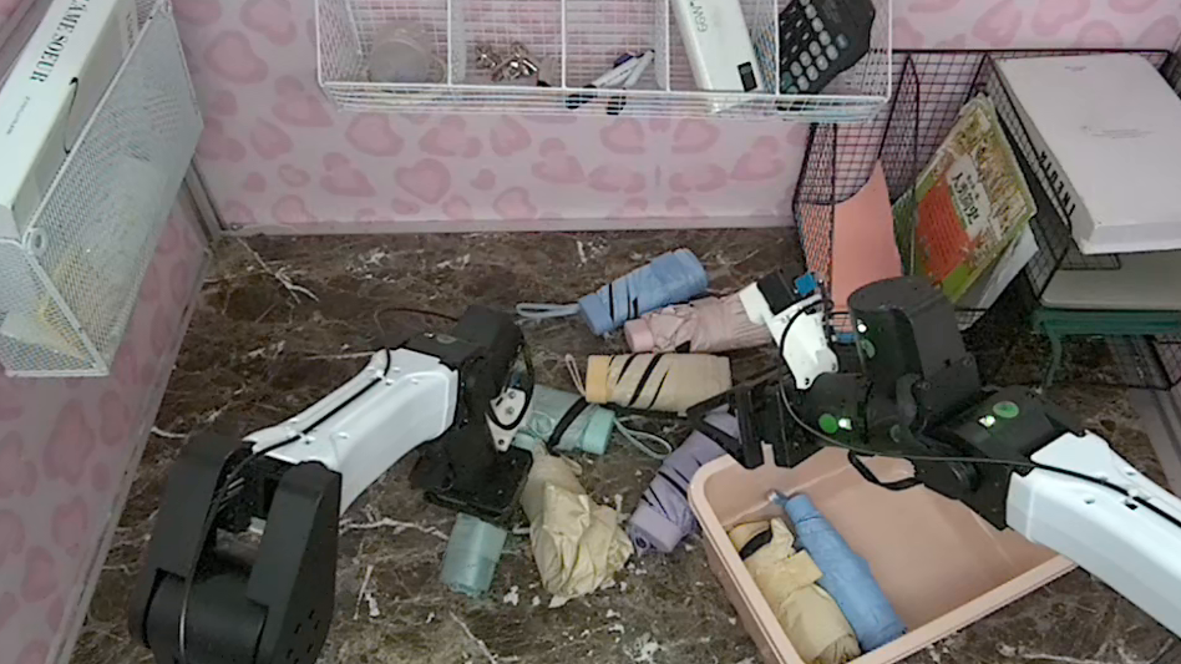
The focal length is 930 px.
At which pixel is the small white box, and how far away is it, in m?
(711, 8), 0.929 m
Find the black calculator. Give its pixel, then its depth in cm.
(822, 29), 93.5 cm
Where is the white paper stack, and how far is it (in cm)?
(1133, 166), 95.0 cm
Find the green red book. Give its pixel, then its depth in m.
(972, 202), 1.031 m
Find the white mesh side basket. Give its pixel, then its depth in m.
(35, 237), 0.697 m
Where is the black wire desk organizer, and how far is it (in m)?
(1114, 197), 0.915 m
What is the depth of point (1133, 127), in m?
0.981
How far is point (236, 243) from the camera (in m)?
1.233
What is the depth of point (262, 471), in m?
0.534
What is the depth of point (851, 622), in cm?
83.7
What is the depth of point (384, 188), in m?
1.230
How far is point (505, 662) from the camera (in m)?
0.874
